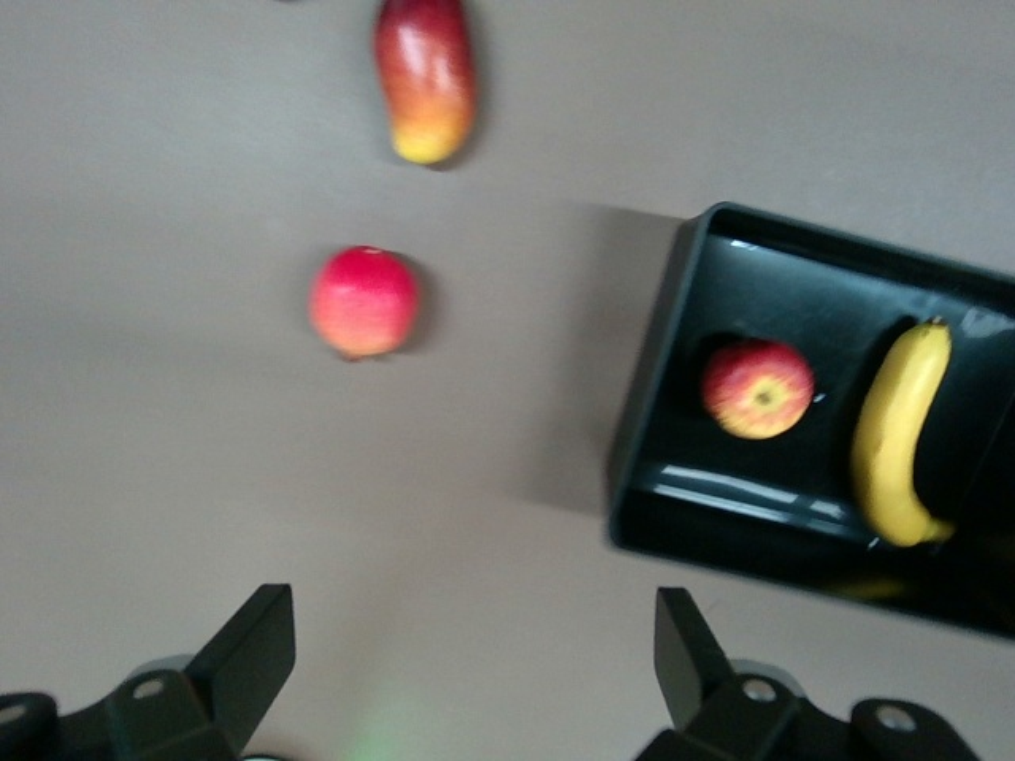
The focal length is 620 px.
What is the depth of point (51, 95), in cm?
46.3
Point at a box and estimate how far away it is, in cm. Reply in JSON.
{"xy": [709, 498], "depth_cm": 52.8}
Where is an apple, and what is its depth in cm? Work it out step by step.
Position in the image: (755, 379)
Endpoints: (701, 388), (814, 388)
Span in the image = 814 − 701 = 113 px
Actual span ≈ 7.8 cm
Depth = focal length × actual span ÷ span in the image = 620 × 7.8 ÷ 113 = 42.8 cm
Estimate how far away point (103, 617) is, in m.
0.586
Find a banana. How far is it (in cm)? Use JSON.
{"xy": [896, 405], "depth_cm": 46.0}
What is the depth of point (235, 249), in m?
0.487
